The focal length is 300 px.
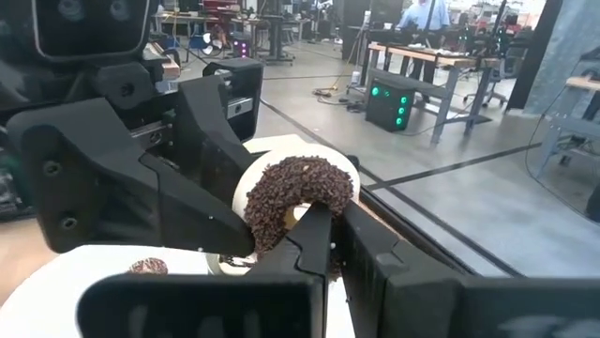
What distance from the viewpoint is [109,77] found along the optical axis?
0.450ft

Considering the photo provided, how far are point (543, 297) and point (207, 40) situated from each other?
220.46 inches

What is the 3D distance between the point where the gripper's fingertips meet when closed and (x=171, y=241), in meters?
0.067

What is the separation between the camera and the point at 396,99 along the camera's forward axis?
3365 millimetres

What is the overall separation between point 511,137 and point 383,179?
6.880ft

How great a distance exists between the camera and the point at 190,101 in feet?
0.485

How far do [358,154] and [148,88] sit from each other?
9.078ft

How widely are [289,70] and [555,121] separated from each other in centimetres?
380.1

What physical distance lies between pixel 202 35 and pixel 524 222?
4953 mm

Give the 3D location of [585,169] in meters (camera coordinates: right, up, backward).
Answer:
(2.564, -0.019, -2.703)

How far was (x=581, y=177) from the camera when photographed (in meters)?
2.673

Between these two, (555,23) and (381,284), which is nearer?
(381,284)

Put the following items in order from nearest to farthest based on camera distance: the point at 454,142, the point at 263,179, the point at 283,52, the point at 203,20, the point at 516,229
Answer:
the point at 263,179 < the point at 516,229 < the point at 454,142 < the point at 203,20 < the point at 283,52

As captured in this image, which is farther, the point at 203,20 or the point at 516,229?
the point at 203,20

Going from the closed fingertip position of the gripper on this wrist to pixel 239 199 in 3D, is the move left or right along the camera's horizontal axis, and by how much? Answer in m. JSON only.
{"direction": "left", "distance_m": 0.033}

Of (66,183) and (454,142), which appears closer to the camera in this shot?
(66,183)

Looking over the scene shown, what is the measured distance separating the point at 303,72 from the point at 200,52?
1.733m

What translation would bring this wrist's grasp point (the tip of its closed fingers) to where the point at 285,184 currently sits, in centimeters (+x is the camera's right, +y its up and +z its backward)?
(-1.5, 1.2, -0.1)

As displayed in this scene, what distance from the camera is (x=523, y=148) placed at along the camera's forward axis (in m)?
3.234

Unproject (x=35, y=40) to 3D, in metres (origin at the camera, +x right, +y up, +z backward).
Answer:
(-0.110, 0.053, -0.126)

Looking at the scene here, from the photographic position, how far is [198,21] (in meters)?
4.888

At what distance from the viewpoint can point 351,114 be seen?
3.929 meters

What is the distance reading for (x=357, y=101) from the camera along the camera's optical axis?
162.00 inches

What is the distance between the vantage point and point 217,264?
0.382 m

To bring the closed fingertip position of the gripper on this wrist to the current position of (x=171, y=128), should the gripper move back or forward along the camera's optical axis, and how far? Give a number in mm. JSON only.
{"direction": "forward", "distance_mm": 52}

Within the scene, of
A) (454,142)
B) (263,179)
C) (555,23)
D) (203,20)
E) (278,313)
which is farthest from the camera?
(203,20)

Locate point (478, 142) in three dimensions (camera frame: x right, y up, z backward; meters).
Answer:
(1.962, 0.275, -3.309)
